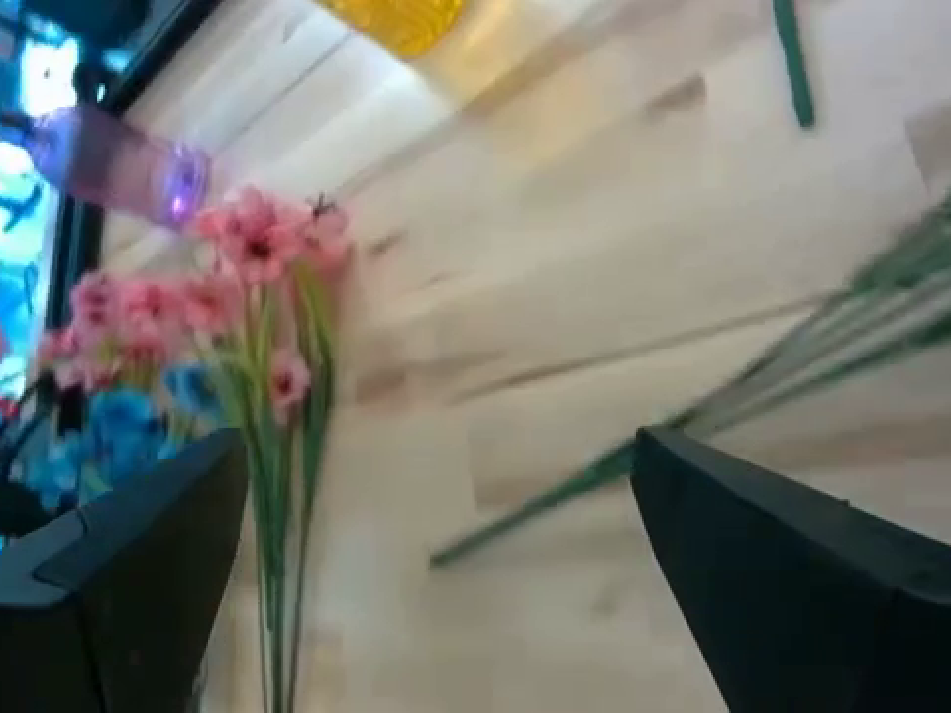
Operator: Quick one: in the image, is the yellow vase near column 409, row 36 right of the pink vase near column 123, row 169 or left of it?
Robot: Right.
Operator: Starting at the pink vase near column 123, row 169 in the picture, would you move down or up to reach the yellow vase near column 409, row 36?
Robot: Up.
